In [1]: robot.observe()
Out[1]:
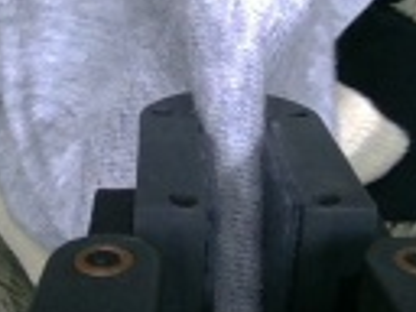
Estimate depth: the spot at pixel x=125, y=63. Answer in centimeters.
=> 13 cm
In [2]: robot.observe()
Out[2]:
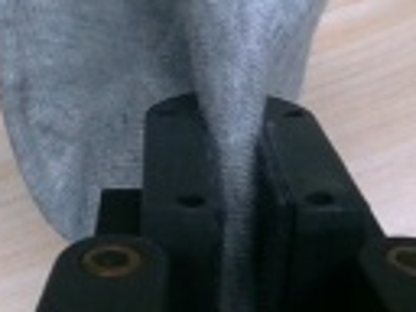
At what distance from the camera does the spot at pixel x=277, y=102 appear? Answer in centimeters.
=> 12 cm
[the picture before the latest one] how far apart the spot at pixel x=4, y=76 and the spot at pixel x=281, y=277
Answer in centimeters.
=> 8 cm
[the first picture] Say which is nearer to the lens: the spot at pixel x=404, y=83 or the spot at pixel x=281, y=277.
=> the spot at pixel x=281, y=277
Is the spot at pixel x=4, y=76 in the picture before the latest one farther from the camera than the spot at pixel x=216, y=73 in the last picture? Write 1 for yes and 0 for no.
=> 1
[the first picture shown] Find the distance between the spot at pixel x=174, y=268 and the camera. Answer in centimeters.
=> 8 cm
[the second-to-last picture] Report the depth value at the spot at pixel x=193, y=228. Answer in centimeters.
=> 8 cm
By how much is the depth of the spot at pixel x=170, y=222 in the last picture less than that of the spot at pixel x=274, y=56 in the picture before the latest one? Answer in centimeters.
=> 3 cm
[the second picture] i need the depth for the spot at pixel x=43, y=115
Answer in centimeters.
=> 15 cm
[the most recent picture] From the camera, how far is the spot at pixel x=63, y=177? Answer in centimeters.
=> 15 cm
